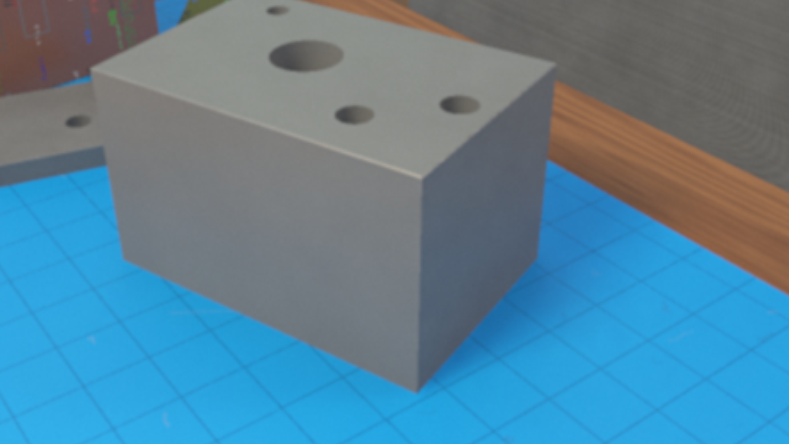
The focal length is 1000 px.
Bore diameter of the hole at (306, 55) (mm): 24
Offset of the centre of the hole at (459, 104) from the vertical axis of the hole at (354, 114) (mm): 30
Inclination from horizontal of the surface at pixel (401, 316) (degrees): 90
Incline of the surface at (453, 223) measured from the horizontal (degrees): 90
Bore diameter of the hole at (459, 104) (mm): 12
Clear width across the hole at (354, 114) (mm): 11
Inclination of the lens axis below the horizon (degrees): 34
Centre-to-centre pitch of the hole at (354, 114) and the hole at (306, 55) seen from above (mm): 43
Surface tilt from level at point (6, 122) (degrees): 0
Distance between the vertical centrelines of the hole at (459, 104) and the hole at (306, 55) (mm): 57
